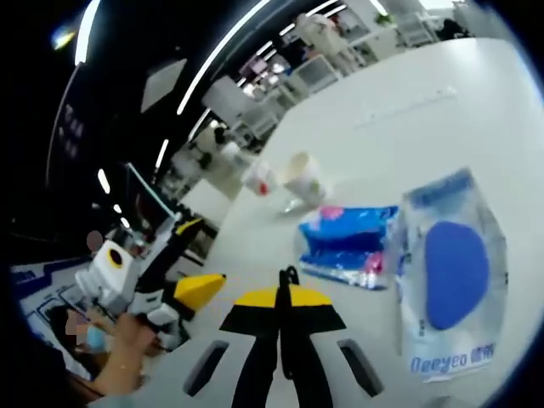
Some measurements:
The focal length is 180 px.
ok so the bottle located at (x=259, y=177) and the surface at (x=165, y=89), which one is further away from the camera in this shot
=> surface at (x=165, y=89)
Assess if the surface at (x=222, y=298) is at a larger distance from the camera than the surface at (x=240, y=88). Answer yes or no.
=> no
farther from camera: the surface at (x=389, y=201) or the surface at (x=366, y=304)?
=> surface at (x=389, y=201)
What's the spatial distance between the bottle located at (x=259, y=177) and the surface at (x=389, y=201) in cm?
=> 21.7
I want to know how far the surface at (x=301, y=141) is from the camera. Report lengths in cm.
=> 56.1
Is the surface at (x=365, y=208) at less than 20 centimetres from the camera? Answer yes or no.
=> no
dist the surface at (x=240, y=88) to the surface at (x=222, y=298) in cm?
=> 573.6
